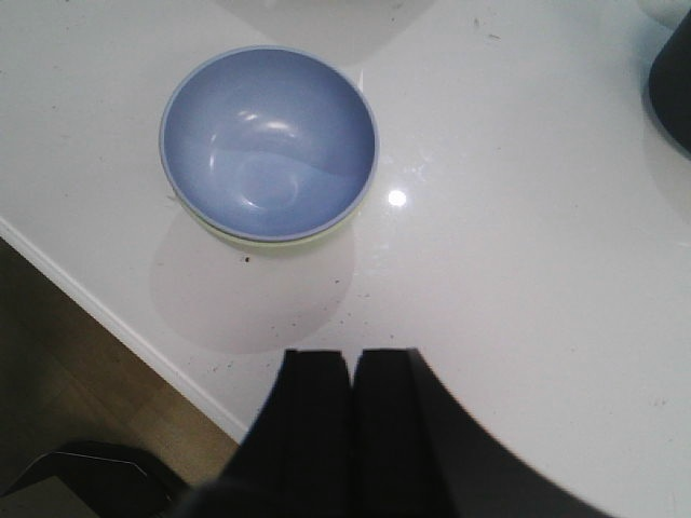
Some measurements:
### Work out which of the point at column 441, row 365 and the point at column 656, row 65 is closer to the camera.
The point at column 441, row 365.

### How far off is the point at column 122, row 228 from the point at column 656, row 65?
Roughly 45 centimeters.

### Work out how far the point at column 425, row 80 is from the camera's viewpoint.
Roughly 46 centimeters.

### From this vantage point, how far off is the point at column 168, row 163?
Roughly 32 centimeters.

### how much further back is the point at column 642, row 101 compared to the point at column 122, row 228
Roughly 8 centimeters.

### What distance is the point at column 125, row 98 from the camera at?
Roughly 43 centimeters.

